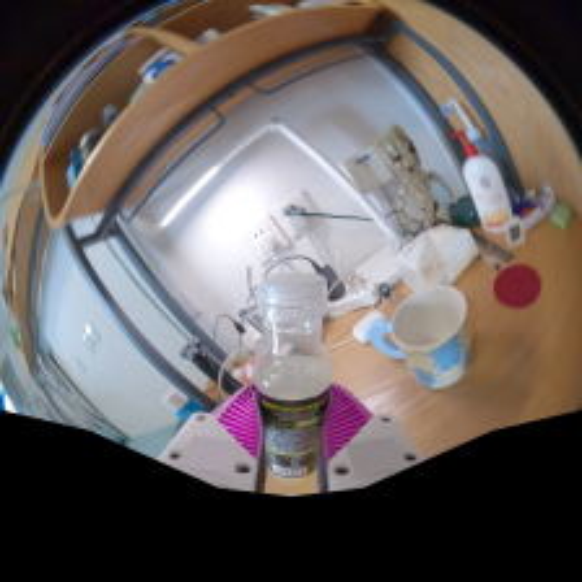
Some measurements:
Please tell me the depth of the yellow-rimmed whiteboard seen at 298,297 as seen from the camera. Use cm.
Yellow-rimmed whiteboard not found.
